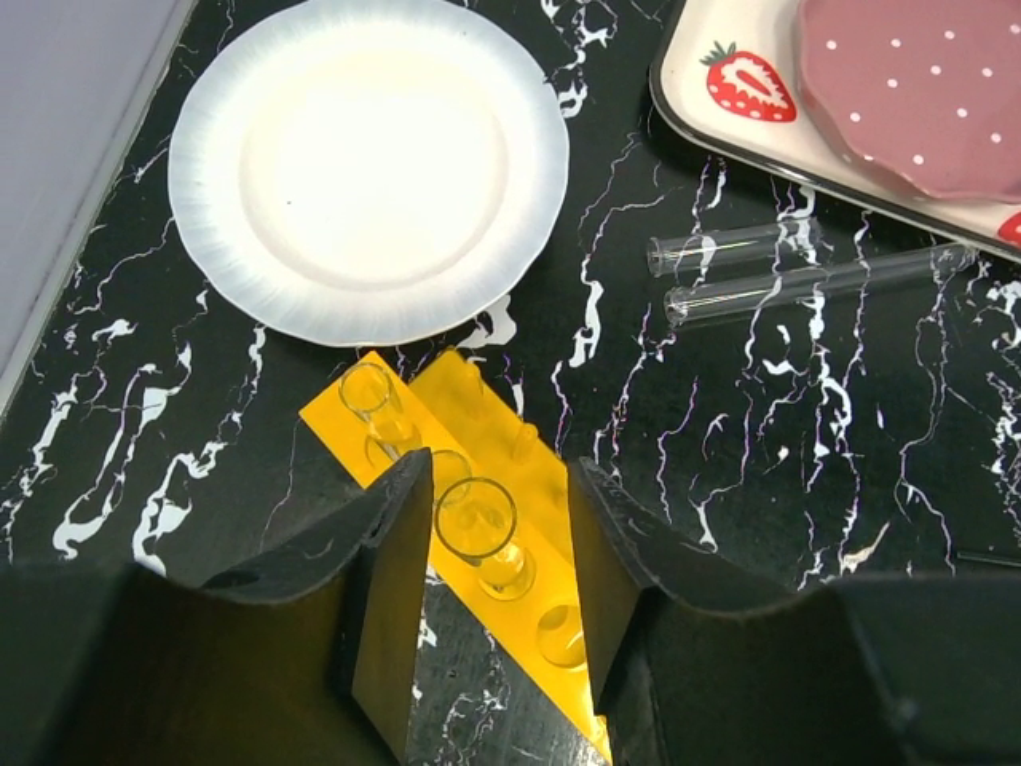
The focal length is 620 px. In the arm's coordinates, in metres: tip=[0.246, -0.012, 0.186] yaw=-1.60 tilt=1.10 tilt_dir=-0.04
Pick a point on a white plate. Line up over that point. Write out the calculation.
White plate: pixel (370, 150)
Spot straight below the gripper: (501, 495)
Offset right in the image ~ -0.077 m
Offset up in the image ~ 0.199 m
Image right, in the arm's axes = (cos(yaw), sin(yaw)) = (cos(-1.60), sin(-1.60)) = (-0.029, -1.000)
Image up, in the arm's axes = (-sin(yaw), cos(yaw)) = (1.000, -0.029)
Move = offset right * image right + offset up * image up = -0.077 * (-0.029, -1.000) + 0.199 * (1.000, -0.029) = (0.201, 0.071) m
Target = tip + move = (0.246, -0.012) + (0.201, 0.071) = (0.447, 0.059) m
Distance to move = sqrt(0.201**2 + 0.071**2) = 0.213 m
Lined up before moving (within 0.02 m)? 0.213 >= 0.02, so no
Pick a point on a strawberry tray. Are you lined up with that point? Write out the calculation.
Strawberry tray: pixel (725, 75)
Spot straight below the gripper: (501, 495)
Offset right in the image ~ 0.134 m
Offset up in the image ~ 0.263 m
Image right, in the arm's axes = (cos(yaw), sin(yaw)) = (cos(-1.60), sin(-1.60)) = (-0.029, -1.000)
Image up, in the arm's axes = (-sin(yaw), cos(yaw)) = (1.000, -0.029)
Move = offset right * image right + offset up * image up = 0.134 * (-0.029, -1.000) + 0.263 * (1.000, -0.029) = (0.259, -0.142) m
Target = tip + move = (0.246, -0.012) + (0.259, -0.142) = (0.505, -0.154) m
Distance to move = sqrt(0.259**2 + (-0.142)**2) = 0.295 m
Lined up (within 0.02 m)? 0.295 >= 0.02, so no
